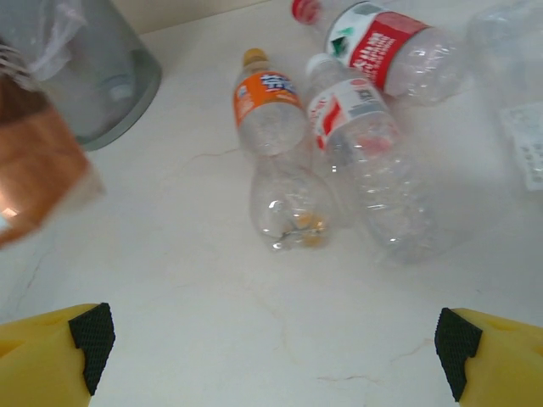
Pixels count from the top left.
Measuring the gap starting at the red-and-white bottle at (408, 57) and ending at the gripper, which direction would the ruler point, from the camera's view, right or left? left
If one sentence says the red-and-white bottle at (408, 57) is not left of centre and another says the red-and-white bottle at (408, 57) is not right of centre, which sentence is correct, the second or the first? the first
